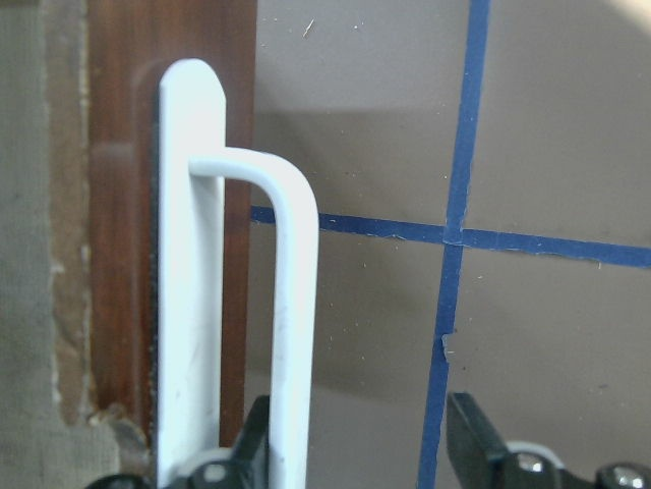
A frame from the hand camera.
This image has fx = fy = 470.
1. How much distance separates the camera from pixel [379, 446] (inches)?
11.0 in.
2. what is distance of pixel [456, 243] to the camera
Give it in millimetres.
254 mm.
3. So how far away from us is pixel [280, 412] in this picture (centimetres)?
11.8 cm.
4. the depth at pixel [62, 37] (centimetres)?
9.5 cm.
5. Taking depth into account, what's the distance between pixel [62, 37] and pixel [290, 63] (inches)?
7.5 in.
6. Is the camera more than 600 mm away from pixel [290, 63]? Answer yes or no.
No.
